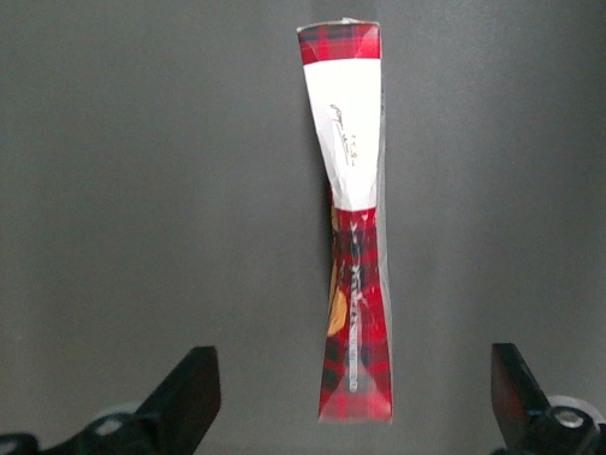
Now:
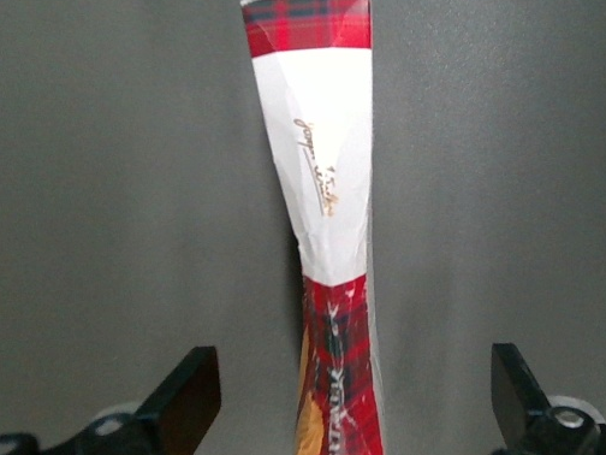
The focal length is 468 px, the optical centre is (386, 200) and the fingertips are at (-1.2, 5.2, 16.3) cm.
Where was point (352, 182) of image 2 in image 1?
[368, 145]
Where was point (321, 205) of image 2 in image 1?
[347, 159]
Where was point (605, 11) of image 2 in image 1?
[565, 24]
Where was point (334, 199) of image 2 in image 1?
[355, 155]
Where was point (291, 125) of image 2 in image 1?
[328, 108]
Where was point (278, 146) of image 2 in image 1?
[319, 121]
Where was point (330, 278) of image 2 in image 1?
[352, 207]
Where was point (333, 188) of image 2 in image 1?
[355, 148]
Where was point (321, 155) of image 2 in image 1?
[347, 128]
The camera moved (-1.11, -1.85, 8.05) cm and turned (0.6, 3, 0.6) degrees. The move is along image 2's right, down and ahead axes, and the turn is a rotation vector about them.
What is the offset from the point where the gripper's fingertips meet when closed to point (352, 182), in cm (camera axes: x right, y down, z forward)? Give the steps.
Same point in image 1: (368, 145)
Lens distortion: small
With the camera's turn undone = (368, 145) rotated by (-0.6, -3, -0.6) degrees = (343, 150)
Parallax in y = 150 - 182 = -32 px
Pixels from centre = 150 - 200 = -50 px
Depth = (focal length * move down - pixels from centre * move ahead) / parallax = (468 * (-1.85) - (-50) * 8.05) / (-32) = (-865.8 - (-402.5)) / (-32) = -463.3 / (-32) = 14.5 cm
Right of the camera = (x - centre x) * depth / focal length = (352 - 386) * 14.5 / 468 = -1.1 cm
Down from the camera = (y - centre y) * depth / focal length = (182 - 200) * 14.5 / 468 = -0.6 cm
From the fingertips = (right, down, depth) - fingertips = (-1.1, -0.6, 14.5) - (-1.2, 5.2, 16.3) = (0.1, -5.8, -1.8) cm
Is that point where the fingertips would close? no
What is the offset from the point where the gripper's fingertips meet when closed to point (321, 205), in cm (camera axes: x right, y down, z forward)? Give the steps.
Same point in image 1: (347, 159)
Lens distortion: small
With the camera's turn undone = (347, 159) rotated by (-0.6, -3, -0.6) degrees = (322, 164)
Parallax in y = 164 - 205 = -41 px
Pixels from centre = 164 - 200 = -36 px
Depth = (focal length * move down - pixels from centre * move ahead) / parallax = (468 * (-1.85) - (-36) * 8.05) / (-41) = (-865.8 - (-289.8)) / (-41) = -576 / (-41) = 14.0 cm
Right of the camera = (x - centre x) * depth / focal length = (321 - 386) * 14.0 / 468 = -1.9 cm
Down from the camera = (y - centre y) * depth / focal length = (205 - 200) * 14.0 / 468 = 0.1 cm
From the fingertips = (right, down, depth) - fingertips = (-1.9, 0.1, 14.0) - (-1.2, 5.2, 16.3) = (-0.7, -5.1, -2.3) cm
Is that point where the fingertips would close? no
